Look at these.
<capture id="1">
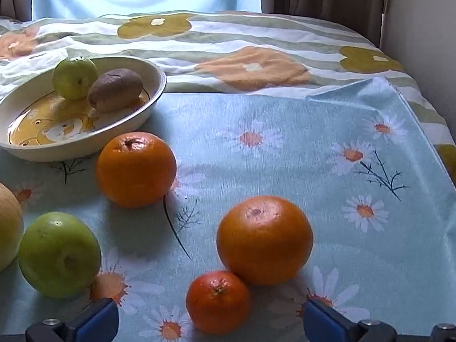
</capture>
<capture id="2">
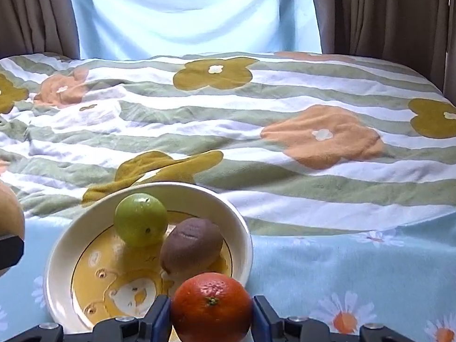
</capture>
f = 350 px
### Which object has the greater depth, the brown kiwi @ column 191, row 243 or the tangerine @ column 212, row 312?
brown kiwi

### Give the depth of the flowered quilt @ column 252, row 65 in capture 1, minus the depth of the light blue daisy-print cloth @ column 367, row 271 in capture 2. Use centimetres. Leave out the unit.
52.1

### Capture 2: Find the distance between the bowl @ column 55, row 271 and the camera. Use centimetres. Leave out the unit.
32.1

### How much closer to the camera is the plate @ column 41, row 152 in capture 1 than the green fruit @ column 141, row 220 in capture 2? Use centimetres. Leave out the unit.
6.0

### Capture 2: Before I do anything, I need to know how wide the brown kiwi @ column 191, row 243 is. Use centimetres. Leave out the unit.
6.2

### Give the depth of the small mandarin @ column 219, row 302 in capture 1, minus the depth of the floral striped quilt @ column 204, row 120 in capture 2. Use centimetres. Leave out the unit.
-70.8

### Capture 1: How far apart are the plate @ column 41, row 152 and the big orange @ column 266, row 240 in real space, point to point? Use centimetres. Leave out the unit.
20.5

